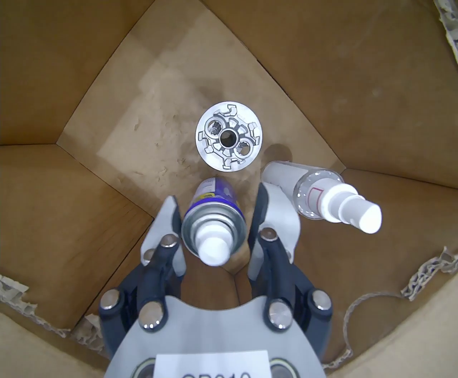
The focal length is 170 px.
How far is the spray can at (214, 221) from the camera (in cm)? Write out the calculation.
True size: about 3.9 cm
Edges: (189, 209), (246, 236)
Apparent size = sqrt((246 - 189)^2 + (236 - 209)^2) = 63 px
Depth = focal length * true size / apparent size = 170 * 3.9 / 63 = 10.5 cm
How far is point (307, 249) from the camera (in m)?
0.19
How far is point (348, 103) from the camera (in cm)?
13.2
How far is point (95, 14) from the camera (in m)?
0.12
